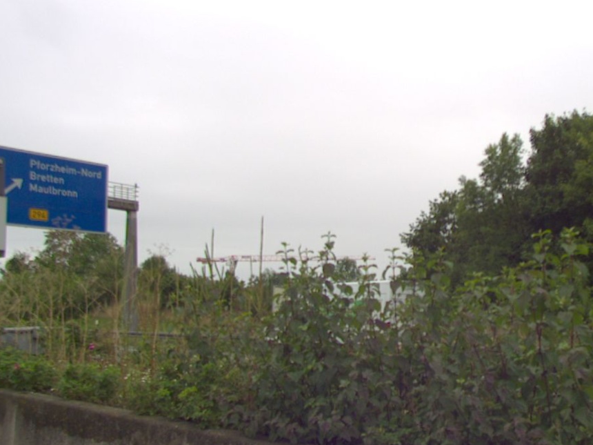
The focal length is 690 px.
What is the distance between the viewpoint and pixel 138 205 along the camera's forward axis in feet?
153

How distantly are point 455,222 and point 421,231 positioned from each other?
222 centimetres

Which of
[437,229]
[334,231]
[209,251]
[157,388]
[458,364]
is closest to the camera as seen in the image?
[458,364]

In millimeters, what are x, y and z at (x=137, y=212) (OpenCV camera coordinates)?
(-10191, -574, 46540)

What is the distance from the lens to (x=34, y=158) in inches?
1651

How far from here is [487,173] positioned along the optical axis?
35684 mm

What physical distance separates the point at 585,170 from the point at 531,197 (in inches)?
120

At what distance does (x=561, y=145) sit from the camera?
1354 inches

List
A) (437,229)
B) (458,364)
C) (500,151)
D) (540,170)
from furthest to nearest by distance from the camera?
1. (437,229)
2. (500,151)
3. (540,170)
4. (458,364)

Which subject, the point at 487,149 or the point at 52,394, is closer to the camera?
the point at 52,394

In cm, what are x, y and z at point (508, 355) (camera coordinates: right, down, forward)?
(85, 52, 266)

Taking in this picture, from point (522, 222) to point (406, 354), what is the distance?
3295cm

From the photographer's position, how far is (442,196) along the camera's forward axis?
144 ft

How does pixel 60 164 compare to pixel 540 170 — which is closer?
pixel 540 170

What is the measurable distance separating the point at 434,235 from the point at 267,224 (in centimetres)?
3823

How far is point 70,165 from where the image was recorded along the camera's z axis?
4337cm

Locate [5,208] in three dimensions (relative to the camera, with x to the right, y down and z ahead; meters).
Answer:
(-3.68, -0.15, 9.31)

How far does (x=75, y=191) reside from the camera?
43412 mm

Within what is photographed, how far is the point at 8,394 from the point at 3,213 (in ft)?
14.7

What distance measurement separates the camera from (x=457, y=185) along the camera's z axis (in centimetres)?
3743

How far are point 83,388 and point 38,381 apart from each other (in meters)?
0.64

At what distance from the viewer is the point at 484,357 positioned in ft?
9.58
